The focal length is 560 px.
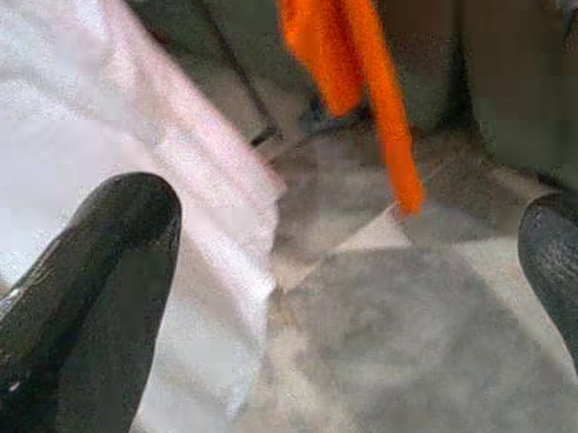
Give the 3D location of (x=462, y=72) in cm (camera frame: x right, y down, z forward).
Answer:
(29.2, -24.2, 91.2)

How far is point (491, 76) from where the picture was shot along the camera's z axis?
84.6 cm

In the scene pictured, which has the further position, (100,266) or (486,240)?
(486,240)

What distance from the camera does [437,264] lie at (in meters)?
0.92

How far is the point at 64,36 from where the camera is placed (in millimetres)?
470

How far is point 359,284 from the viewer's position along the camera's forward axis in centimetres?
93.6

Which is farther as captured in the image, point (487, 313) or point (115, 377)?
point (487, 313)

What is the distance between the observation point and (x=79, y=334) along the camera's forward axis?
0.213 ft

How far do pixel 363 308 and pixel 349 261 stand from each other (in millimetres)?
94

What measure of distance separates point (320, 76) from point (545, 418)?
541 millimetres

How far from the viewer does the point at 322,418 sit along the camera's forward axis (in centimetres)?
82.1

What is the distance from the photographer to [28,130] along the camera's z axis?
1.412 ft

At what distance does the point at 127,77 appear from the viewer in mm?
518

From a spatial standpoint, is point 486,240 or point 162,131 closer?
point 162,131

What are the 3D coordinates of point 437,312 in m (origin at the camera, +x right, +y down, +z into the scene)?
(0.233, 0.150, 0.872)

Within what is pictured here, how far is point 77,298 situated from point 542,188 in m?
1.00

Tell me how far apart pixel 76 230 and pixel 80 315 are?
0.057 ft

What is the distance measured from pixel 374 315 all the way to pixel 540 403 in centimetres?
26.8

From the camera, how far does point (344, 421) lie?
81.1 centimetres

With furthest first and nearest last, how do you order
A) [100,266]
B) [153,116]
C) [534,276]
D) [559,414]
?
[559,414] > [153,116] > [534,276] > [100,266]

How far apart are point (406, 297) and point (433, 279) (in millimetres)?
54

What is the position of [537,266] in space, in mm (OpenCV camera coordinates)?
(43, 9, 95)

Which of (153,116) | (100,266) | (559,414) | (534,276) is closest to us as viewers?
(100,266)
